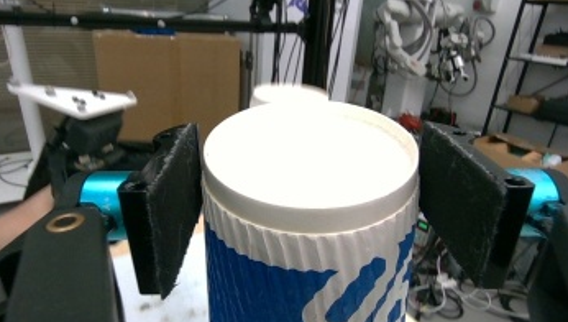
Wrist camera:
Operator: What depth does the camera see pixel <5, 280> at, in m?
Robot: I'd say 0.067 m.
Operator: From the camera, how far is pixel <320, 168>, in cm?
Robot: Approximately 8.9 cm.
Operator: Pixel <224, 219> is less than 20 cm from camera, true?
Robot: yep
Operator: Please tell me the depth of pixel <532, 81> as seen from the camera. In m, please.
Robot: It's about 2.832 m away.
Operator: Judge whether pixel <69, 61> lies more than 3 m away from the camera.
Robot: nope
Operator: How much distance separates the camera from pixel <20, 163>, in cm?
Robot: 211.2 cm.
